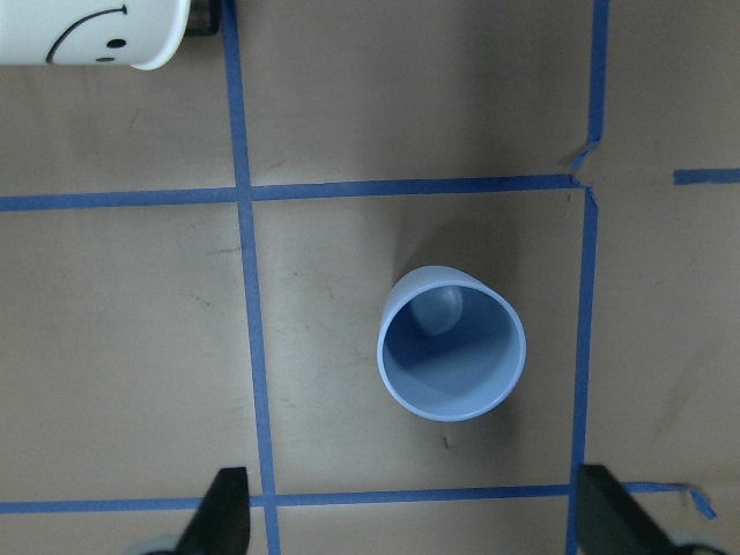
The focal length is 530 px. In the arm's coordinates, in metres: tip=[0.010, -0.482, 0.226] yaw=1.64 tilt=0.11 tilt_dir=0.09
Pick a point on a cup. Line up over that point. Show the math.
Cup: at (451, 338)
Spot straight below the gripper: (389, 293)
Error right in the picture ≈ 0.044 m
Error up in the picture ≈ -0.033 m
Picture right, in the arm's axes = (cos(yaw), sin(yaw)) = (cos(1.64), sin(1.64)) = (-0.069, 0.998)
Picture up, in the arm's axes = (-sin(yaw), cos(yaw)) = (-0.998, -0.069)
Move = error right × picture right + error up × picture up = 0.044 × (-0.069, 0.998) + (-0.033) × (-0.998, -0.069) = (0.030, 0.046) m
Goal = tip + move = (0.010, -0.482) + (0.030, 0.046) = (0.040, -0.436) m
Length of the move = √(0.030² + 0.046²) = 0.055 m
Lined up to begin with (within 0.02 m)? 0.055 ≥ 0.02, so no
